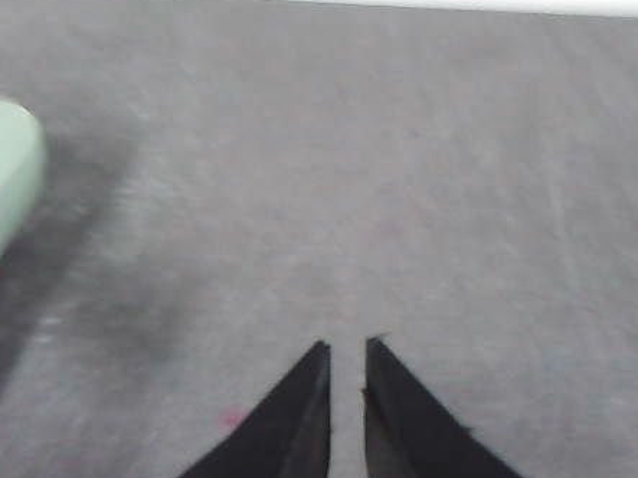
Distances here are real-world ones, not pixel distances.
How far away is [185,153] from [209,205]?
0.197ft

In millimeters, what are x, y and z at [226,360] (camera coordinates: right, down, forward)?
(-39, 51, 278)

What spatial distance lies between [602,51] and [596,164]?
22.9 centimetres

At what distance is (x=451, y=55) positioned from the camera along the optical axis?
0.566m

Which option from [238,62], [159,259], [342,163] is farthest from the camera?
[238,62]

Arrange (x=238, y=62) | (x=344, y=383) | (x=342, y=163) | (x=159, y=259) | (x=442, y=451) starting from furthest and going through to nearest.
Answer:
1. (x=238, y=62)
2. (x=342, y=163)
3. (x=159, y=259)
4. (x=344, y=383)
5. (x=442, y=451)

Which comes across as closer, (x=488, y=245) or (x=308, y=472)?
(x=308, y=472)

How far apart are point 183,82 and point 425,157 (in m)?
0.197

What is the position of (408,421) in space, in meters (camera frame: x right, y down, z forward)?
(0.012, 0.025, 0.090)

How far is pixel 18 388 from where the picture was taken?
0.262 meters

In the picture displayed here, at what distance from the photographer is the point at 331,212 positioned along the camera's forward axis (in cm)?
36.5

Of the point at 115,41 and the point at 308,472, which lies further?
the point at 115,41

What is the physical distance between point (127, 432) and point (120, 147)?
0.215m

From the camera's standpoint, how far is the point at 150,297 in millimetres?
306

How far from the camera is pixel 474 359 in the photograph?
283mm

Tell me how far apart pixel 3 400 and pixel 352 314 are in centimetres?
14.5

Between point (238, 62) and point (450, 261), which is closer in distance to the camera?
point (450, 261)

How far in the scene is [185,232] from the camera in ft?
1.132

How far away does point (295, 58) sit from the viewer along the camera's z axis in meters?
0.541

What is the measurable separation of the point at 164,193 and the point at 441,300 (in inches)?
6.60

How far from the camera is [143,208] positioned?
14.21 inches

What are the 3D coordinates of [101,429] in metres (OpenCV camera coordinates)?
(-0.080, 0.070, 0.249)

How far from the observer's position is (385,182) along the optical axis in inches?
15.47
